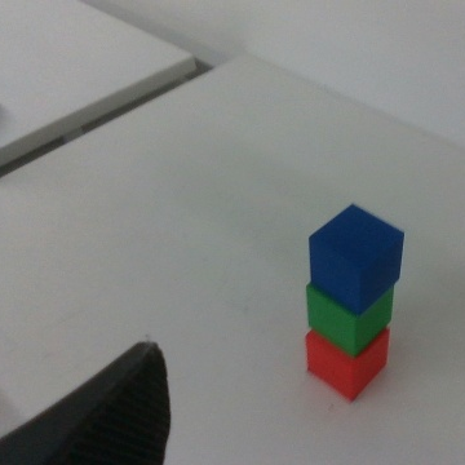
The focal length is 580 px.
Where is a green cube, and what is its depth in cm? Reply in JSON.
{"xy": [350, 330], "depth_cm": 43.9}
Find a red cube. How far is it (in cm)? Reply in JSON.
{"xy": [348, 373], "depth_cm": 47.2}
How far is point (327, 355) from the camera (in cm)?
47.7
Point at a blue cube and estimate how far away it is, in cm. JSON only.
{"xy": [357, 244], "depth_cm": 40.4}
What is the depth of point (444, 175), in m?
0.69
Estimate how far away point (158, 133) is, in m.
0.76
